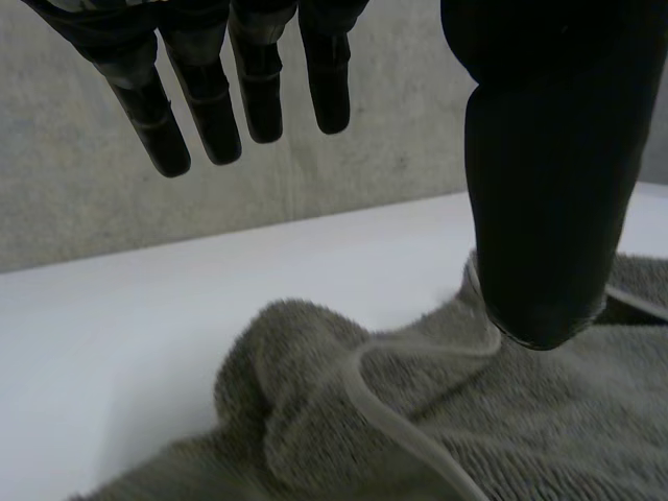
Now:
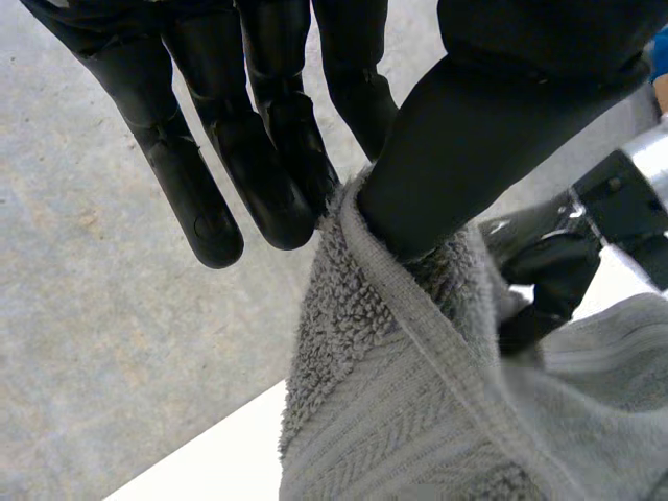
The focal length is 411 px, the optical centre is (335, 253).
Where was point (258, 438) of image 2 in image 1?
[179, 277]
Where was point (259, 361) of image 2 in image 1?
[212, 201]
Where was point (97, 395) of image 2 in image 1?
out of view
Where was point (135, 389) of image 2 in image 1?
[50, 169]
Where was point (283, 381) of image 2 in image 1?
[231, 234]
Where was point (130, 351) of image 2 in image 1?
[58, 120]
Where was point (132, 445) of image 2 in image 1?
[28, 232]
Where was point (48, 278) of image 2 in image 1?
out of view
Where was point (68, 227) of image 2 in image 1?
out of view
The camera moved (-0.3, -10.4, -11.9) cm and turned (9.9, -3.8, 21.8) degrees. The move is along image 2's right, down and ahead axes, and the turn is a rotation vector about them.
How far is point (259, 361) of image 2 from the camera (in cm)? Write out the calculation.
Match in image 1: (212, 201)
Lens distortion: small
Without the rotation = (212, 201) rotated by (-9.9, 3.8, -21.8) degrees = (243, 314)
Parallax in y = 314 − 361 = -47 px
Pixels from centre = 314 − 253 = 61 px
Depth = (focal length × move down − pixels from centre × move ahead) ÷ parallax = (411 × (-10.4) − 61 × (-11.9)) ÷ (-47) = (-4274.4 − (-725.9)) ÷ (-47) = -3548.5 ÷ (-47) = 75.5 cm
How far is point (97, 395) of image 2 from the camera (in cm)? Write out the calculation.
Match in image 1: out of view, so can't triangulate
Depth by eye ≈ 65.7 cm
